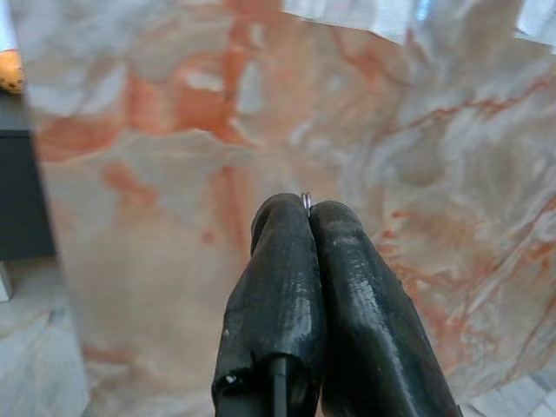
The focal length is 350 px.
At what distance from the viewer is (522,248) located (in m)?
0.493

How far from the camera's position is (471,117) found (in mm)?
316

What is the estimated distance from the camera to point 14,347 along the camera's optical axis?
2.900ft

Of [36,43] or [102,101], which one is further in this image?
[102,101]

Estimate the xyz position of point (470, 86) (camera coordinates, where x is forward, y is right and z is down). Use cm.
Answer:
(29.7, 16.7, -10.1)

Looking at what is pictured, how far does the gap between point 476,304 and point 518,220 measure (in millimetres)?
155

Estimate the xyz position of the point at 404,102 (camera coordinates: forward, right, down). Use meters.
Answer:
(0.277, 0.102, -0.081)

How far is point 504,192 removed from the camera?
40.3 cm

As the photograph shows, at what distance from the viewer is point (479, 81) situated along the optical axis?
0.299 meters

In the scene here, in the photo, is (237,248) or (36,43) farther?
(237,248)

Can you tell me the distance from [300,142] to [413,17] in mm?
117

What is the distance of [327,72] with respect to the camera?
237 mm

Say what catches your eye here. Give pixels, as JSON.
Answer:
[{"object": "ring", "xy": [306, 198]}]

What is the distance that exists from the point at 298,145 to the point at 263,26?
84 millimetres

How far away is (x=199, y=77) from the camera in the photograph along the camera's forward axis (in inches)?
8.10

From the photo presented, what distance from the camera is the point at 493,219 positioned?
423 mm

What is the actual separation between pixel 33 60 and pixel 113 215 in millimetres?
98

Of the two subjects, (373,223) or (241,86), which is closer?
(241,86)
